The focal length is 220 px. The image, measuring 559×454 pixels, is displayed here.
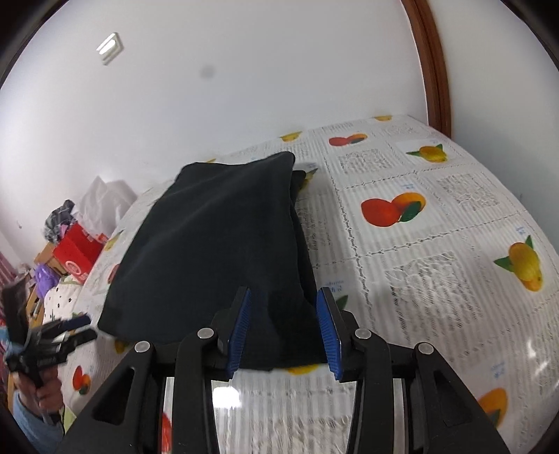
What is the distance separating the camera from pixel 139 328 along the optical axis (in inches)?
6.88

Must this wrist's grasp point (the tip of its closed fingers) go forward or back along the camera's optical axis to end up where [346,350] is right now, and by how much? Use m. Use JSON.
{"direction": "back", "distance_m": 0.061}

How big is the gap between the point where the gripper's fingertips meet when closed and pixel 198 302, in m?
0.091

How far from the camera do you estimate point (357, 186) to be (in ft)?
0.919

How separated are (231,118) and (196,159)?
0.164 m

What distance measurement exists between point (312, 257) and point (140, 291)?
0.197m

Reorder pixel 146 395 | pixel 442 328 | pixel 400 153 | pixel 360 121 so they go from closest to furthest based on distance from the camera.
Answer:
pixel 146 395 → pixel 442 328 → pixel 400 153 → pixel 360 121

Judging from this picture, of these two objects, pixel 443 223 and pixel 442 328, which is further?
pixel 443 223

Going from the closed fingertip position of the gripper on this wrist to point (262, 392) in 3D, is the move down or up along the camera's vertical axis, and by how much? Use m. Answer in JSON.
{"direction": "down", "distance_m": 0.086}

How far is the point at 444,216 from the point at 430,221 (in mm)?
21

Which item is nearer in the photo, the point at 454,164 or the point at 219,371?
the point at 219,371

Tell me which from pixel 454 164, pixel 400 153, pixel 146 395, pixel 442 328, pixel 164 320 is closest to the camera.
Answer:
pixel 146 395

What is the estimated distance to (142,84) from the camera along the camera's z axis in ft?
1.283

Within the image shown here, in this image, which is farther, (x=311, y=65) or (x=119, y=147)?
(x=119, y=147)

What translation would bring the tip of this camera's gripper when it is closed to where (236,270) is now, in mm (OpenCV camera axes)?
(-42, -7, 55)

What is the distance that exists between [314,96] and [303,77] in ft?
0.196

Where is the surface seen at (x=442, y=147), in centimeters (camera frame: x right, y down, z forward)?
(29.0, -16.3, 28.8)

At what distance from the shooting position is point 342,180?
0.301 m

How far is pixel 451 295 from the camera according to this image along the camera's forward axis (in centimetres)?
13.8

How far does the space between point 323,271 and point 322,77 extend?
0.472m

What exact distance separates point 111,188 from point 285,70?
680 mm

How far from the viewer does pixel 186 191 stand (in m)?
0.335

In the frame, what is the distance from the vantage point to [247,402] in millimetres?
133

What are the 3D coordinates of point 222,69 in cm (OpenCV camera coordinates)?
(-14.8, -41.1, 39.7)

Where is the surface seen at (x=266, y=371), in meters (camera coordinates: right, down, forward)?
(-0.014, 0.108, 0.149)

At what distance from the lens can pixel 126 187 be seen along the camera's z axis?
621 mm

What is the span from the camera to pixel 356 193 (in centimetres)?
27.1
